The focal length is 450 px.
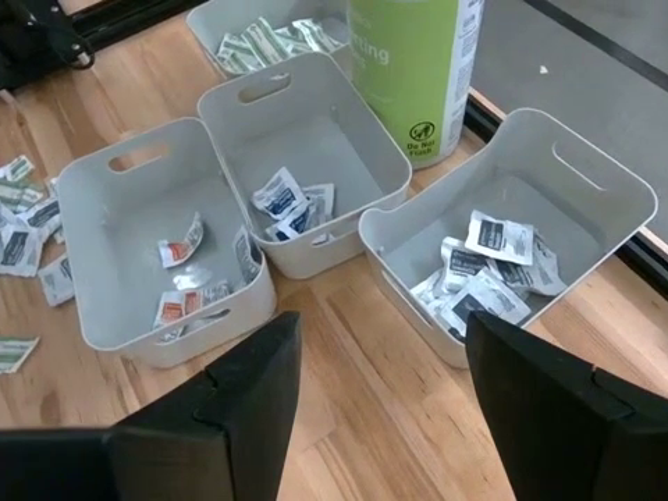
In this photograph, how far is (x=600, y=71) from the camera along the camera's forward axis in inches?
65.59

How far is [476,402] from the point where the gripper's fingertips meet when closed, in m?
0.27

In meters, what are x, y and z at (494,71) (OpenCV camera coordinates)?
(0.629, -0.699, 1.731)

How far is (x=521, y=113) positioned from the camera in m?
0.37

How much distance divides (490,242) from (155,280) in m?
0.31

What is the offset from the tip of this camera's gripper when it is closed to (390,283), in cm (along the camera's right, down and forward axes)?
(2.8, 0.6, 22.7)

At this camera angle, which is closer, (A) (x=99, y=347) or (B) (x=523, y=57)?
(A) (x=99, y=347)

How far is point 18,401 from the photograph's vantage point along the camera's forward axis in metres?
0.38

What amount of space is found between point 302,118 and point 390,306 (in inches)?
9.29

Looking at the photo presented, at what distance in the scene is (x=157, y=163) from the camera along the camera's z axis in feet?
1.45

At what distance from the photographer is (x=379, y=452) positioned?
1.090 ft

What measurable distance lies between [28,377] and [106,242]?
13.4 centimetres

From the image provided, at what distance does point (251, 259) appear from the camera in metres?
0.41

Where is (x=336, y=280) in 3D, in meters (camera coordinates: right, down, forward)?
(0.002, 0.027, 0.407)

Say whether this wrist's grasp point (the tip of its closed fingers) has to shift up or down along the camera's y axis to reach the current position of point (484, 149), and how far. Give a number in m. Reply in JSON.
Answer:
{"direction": "up", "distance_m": 0.106}

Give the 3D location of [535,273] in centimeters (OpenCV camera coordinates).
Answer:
(16.7, 1.9, 36.8)

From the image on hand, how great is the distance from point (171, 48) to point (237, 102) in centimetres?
23.2

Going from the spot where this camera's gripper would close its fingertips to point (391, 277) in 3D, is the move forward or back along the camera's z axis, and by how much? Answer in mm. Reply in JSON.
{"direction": "forward", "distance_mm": 217}

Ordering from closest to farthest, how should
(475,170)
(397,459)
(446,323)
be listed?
(397,459), (446,323), (475,170)

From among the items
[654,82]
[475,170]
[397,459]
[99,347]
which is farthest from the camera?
[654,82]

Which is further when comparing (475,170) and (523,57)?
(523,57)

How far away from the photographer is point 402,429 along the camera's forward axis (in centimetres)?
33.8

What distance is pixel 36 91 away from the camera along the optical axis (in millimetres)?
587

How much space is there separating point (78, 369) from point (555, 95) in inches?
69.25

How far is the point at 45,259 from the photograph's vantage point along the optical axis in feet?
1.49

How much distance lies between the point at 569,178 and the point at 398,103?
0.528 ft

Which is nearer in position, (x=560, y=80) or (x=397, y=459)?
(x=397, y=459)
